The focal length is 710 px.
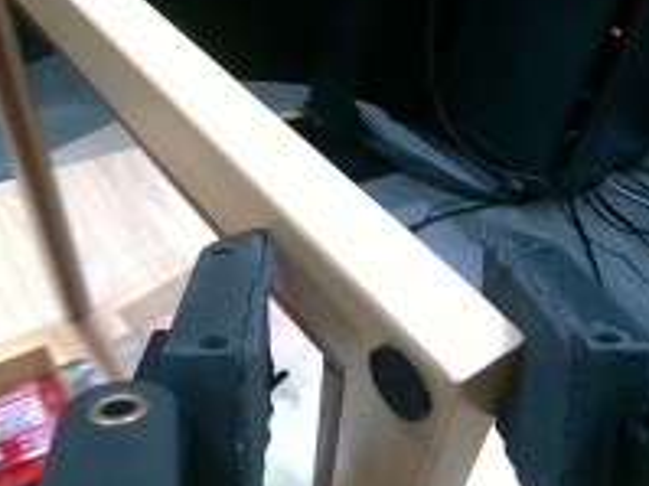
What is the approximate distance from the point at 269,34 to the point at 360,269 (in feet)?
5.187

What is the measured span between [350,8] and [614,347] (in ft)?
4.962

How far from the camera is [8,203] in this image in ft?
1.734

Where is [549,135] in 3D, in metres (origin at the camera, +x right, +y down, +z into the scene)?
(0.503, -0.241, 1.588)

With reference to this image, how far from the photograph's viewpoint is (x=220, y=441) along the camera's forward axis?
0.239 feet

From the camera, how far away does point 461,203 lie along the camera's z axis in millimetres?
1734

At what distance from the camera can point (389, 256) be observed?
3.64 inches

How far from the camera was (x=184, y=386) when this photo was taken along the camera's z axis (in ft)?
0.237

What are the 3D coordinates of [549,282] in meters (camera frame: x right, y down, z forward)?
(0.026, 0.005, 0.084)

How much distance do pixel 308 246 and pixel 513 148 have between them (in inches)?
64.35

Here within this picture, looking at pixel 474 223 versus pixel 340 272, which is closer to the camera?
pixel 340 272

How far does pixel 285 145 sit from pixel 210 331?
0.153 ft

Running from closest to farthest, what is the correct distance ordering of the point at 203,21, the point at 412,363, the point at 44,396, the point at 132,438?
1. the point at 132,438
2. the point at 412,363
3. the point at 44,396
4. the point at 203,21

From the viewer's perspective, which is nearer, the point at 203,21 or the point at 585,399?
the point at 585,399

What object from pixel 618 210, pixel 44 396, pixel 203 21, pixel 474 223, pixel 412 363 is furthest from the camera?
pixel 618 210

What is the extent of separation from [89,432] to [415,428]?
4.2 cm

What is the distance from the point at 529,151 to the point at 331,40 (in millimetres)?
520

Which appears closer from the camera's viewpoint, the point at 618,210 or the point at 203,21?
the point at 203,21

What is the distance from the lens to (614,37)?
57.33 inches

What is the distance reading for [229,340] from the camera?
7.4cm

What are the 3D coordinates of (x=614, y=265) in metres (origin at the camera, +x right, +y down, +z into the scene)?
(0.671, 0.053, 1.645)

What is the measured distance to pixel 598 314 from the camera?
3.01 inches

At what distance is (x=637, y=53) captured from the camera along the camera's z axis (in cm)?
144.5
